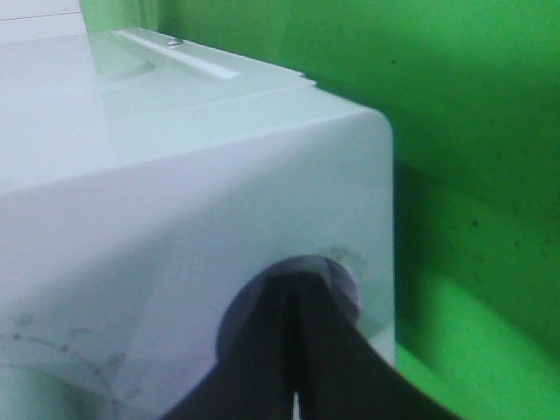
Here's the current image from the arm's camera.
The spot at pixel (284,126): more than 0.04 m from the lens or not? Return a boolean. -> true
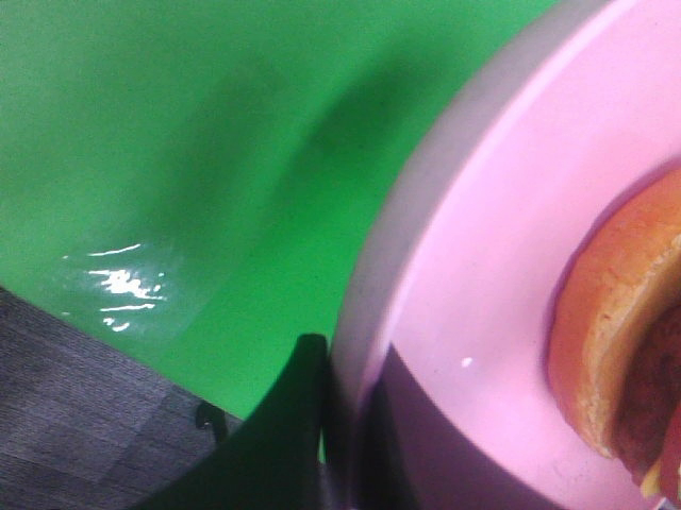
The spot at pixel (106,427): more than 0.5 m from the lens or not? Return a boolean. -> true
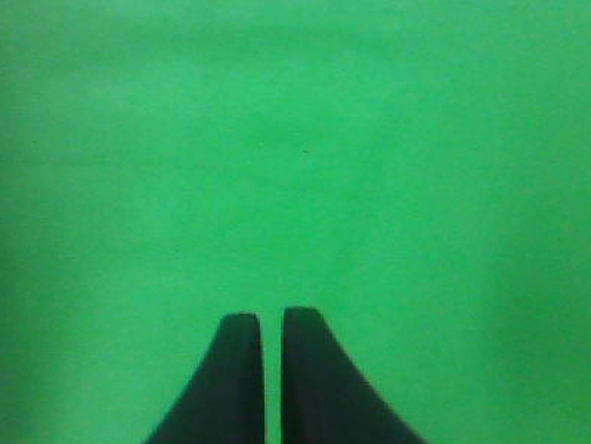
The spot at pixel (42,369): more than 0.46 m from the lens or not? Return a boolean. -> false
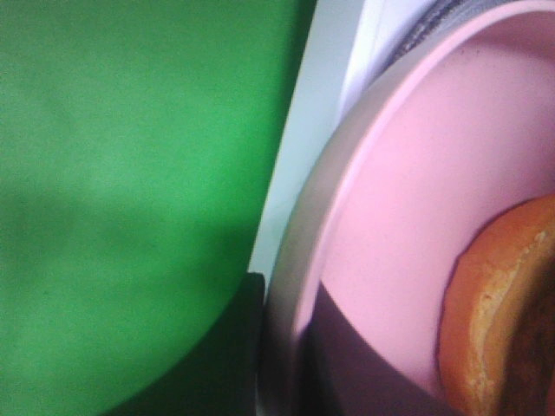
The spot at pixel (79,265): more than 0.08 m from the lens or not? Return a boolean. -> true
